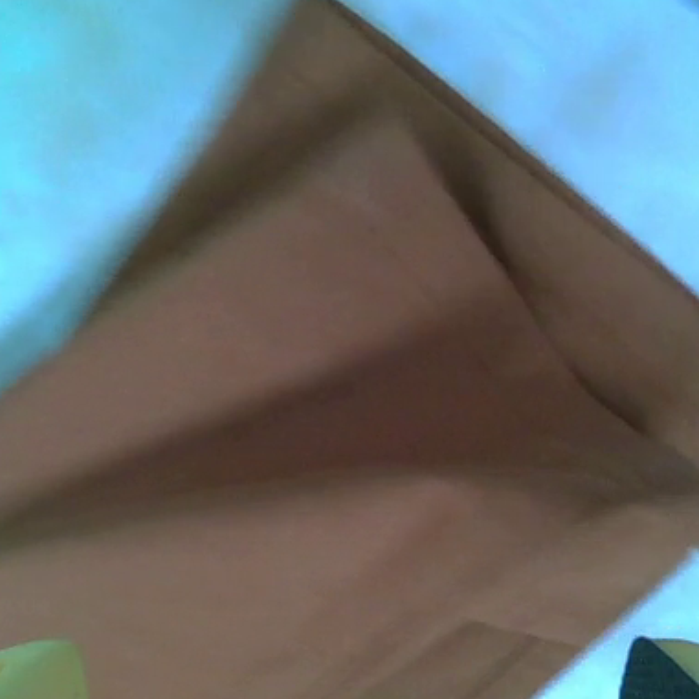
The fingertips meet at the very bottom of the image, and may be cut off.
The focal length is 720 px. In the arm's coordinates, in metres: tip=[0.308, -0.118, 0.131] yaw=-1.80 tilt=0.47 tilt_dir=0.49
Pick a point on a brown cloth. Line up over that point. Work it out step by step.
Brown cloth: at (380, 402)
Where the gripper would land: (489, 485)
Gap right in the image ~ -0.028 m
Gap up in the image ~ 0.024 m
Image right, in the arm's axes = (cos(yaw), sin(yaw)) = (cos(-1.80), sin(-1.80)) = (-0.227, -0.974)
Image up, in the arm's axes = (-sin(yaw), cos(yaw)) = (0.974, -0.227)
Move = gap right * image right + gap up * image up = -0.028 * (-0.227, -0.974) + 0.024 * (0.974, -0.227) = (0.030, 0.022) m
Goal = tip + move = (0.308, -0.118) + (0.030, 0.022) = (0.338, -0.096) m
Distance to move = sqrt(0.030**2 + 0.022**2) = 0.037 m
Already lined up (within 0.02 m)? 0.037 >= 0.02, so no
